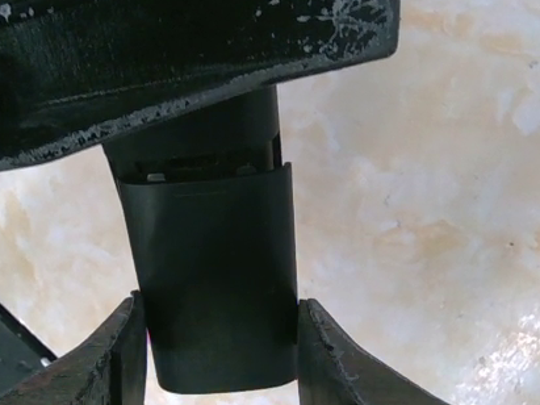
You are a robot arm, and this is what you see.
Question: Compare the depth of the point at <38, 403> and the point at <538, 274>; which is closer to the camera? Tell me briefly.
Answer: That's the point at <38, 403>.

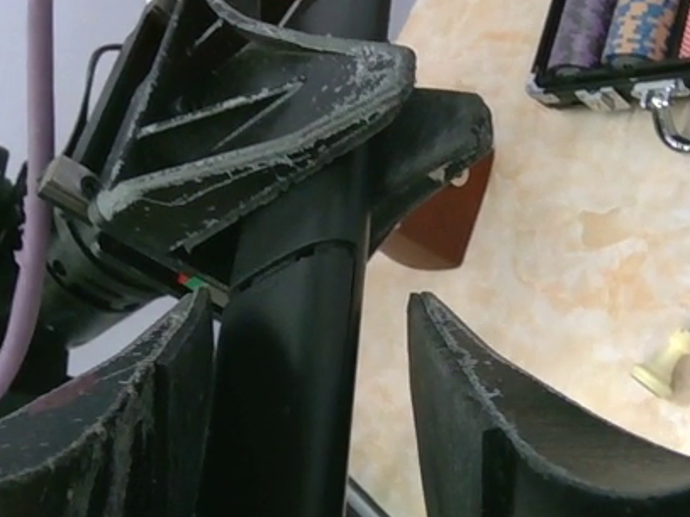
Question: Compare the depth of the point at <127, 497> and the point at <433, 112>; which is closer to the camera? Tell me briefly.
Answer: That's the point at <127, 497>.

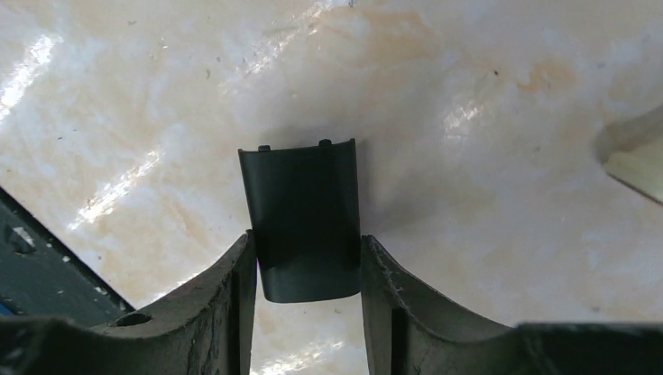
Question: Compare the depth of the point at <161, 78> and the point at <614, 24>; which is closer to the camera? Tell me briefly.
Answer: That's the point at <614, 24>.

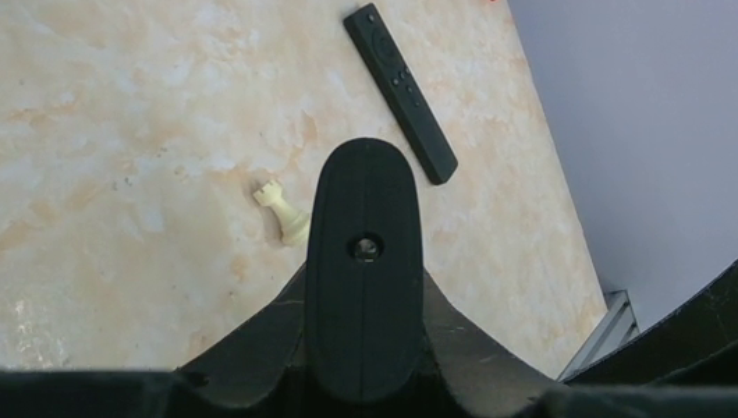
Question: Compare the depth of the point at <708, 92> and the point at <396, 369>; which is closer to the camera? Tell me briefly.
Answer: That's the point at <396, 369>.

